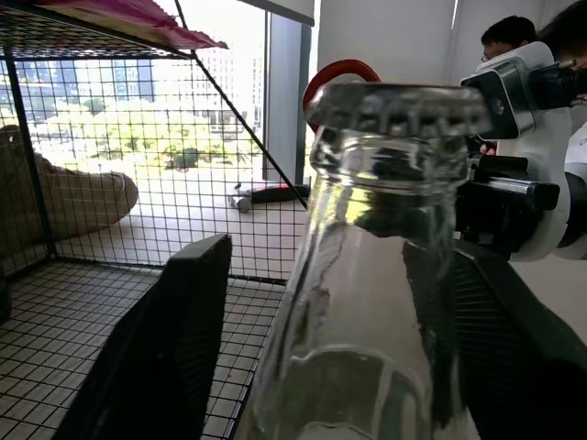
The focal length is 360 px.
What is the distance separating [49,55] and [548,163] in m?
0.378

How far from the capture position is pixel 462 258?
0.255 feet

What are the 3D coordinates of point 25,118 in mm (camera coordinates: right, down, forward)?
(-269, -102, 356)

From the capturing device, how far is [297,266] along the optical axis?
0.282 feet

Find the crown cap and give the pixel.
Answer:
[404, 108]

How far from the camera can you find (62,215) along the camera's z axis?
0.424m

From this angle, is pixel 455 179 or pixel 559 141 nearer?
pixel 455 179

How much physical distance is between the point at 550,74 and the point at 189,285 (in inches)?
7.71

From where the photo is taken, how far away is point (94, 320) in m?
0.288

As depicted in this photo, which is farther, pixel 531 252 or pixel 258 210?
pixel 258 210

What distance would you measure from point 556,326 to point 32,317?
346mm

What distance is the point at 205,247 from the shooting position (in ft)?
0.283

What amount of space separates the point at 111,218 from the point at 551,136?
1.586 ft

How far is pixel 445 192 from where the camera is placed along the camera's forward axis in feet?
0.242

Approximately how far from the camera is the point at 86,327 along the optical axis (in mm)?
279

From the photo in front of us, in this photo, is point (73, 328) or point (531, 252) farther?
point (73, 328)

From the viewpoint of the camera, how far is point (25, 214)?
0.370 meters

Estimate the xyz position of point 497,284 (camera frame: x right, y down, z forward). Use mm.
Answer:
(39, 12, 69)
